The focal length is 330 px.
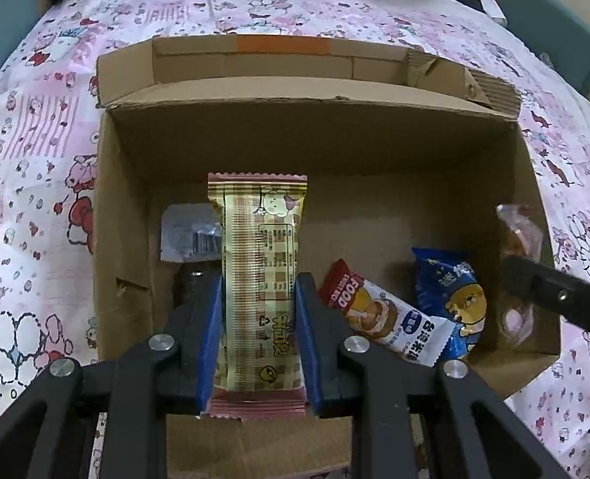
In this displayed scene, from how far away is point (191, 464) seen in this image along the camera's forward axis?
0.416ft

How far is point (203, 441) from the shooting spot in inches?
6.13

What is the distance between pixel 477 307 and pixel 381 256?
0.297 feet

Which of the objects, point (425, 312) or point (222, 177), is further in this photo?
point (425, 312)

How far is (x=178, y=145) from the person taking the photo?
176mm

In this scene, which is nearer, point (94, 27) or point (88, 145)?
point (88, 145)

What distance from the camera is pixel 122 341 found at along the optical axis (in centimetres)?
13.9

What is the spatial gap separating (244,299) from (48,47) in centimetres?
53.7

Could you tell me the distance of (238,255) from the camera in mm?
114

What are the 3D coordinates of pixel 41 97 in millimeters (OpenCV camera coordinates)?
(-310, -167, 290)

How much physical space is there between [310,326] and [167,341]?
0.039 m

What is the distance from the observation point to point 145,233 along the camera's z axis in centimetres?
21.0

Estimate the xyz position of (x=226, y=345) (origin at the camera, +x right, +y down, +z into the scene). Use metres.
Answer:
(-0.024, 0.039, 0.115)

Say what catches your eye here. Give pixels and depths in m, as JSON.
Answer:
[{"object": "cardboard box", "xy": [126, 229], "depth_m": 0.167}]

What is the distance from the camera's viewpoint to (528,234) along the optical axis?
0.474 feet

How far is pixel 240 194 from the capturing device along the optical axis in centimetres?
12.3

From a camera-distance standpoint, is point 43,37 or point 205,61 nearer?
point 205,61

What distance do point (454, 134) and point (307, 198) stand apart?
0.122 m
